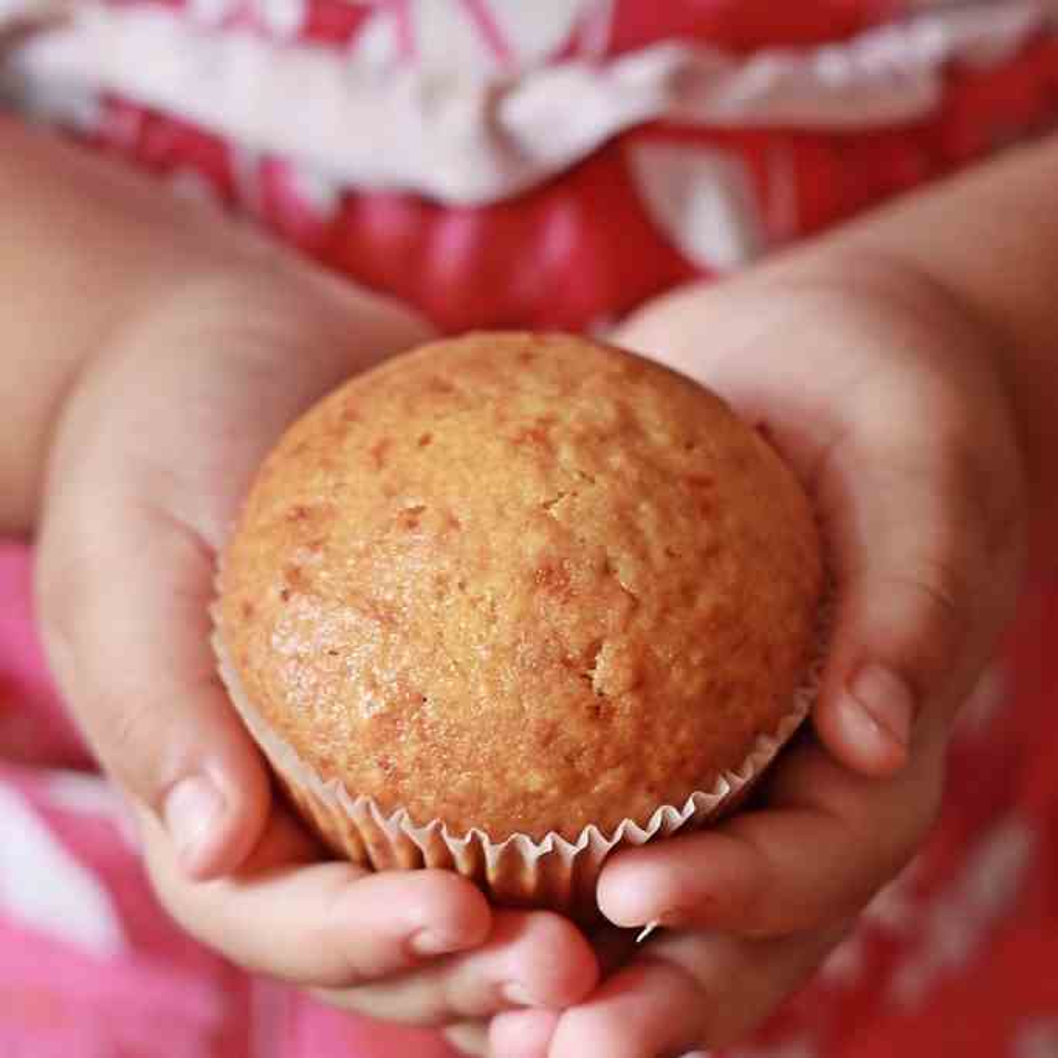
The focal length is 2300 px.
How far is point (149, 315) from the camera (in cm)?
32.3
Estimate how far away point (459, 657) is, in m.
0.242
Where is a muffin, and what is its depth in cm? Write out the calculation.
Location: (518, 608)
Endpoints: (220, 659), (820, 561)
Size in the image = sqrt((820 - 220)^2 + (659 - 561)^2) = 608 px
True size: about 6.5 cm
Depth = focal length * true size / size in the image = 2300 * 6.5 / 608 = 24.6 cm
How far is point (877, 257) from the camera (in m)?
0.319
